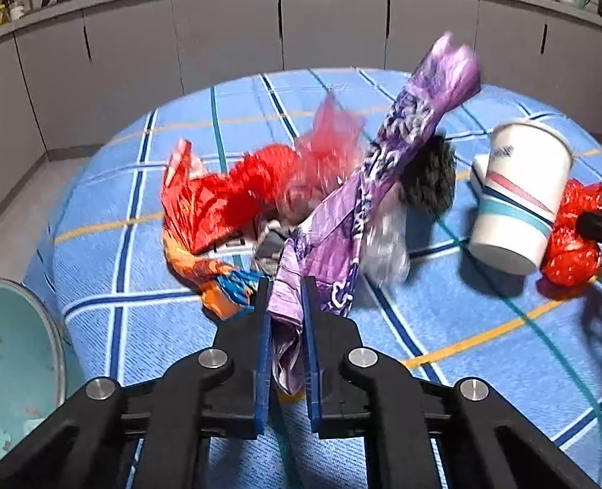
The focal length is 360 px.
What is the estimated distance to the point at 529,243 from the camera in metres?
0.19

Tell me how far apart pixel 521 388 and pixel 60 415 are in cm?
19.5

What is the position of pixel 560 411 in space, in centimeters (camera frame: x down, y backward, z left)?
(9.3, -13.9, -13.5)

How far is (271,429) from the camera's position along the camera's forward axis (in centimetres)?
14.9

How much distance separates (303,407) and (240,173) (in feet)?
0.47

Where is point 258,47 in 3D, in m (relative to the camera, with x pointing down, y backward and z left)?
(-0.771, -1.271, 0.162)

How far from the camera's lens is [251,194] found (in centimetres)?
22.6

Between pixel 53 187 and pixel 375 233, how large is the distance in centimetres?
167.2

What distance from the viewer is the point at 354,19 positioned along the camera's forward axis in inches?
47.72

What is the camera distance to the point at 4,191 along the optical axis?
1197mm

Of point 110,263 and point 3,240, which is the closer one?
point 110,263

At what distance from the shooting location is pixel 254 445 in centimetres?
14.3

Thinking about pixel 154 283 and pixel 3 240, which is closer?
pixel 154 283

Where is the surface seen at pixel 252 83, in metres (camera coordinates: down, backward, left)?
(-0.230, -0.484, 0.069)

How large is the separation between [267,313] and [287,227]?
0.12 meters

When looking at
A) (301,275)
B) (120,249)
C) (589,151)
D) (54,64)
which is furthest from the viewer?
(54,64)

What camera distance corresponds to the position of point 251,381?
0.08 m

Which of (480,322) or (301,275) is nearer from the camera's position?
(301,275)

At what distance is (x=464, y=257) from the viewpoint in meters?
0.24

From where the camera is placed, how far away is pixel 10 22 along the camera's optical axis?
987 millimetres

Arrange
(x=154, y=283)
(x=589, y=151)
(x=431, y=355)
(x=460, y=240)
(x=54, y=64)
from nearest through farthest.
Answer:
1. (x=431, y=355)
2. (x=154, y=283)
3. (x=460, y=240)
4. (x=589, y=151)
5. (x=54, y=64)

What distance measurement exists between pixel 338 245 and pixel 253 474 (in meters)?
0.11

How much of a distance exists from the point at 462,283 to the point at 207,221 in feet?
0.58
